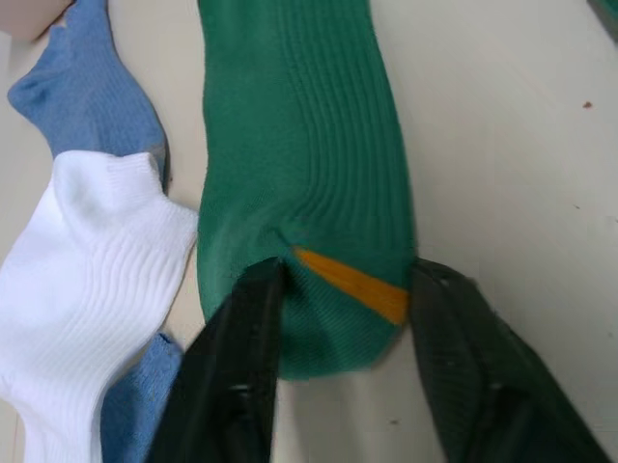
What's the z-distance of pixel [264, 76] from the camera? 14.1 centimetres
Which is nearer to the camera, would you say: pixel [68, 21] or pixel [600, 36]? Pixel [600, 36]
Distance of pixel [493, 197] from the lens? 9.8 centimetres
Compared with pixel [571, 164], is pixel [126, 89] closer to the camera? No
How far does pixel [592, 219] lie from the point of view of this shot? 8.6 centimetres
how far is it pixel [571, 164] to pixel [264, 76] 10.3 centimetres
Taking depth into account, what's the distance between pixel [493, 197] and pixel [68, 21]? 32.0 centimetres
